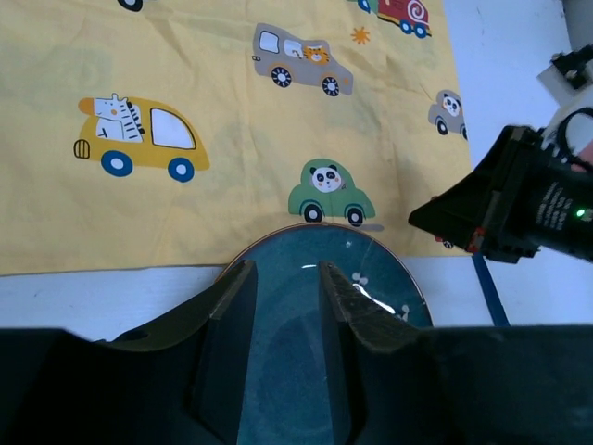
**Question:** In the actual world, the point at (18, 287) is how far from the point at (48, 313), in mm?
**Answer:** About 21 mm

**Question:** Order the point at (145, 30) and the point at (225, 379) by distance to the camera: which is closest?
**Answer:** The point at (225, 379)

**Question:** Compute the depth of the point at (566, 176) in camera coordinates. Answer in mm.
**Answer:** About 236 mm

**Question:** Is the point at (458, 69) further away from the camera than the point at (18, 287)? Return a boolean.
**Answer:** True

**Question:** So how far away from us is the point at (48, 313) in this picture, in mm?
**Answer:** About 206 mm

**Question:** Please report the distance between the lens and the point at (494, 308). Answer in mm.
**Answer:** About 401 mm

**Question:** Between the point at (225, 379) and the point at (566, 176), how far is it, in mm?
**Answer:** About 253 mm

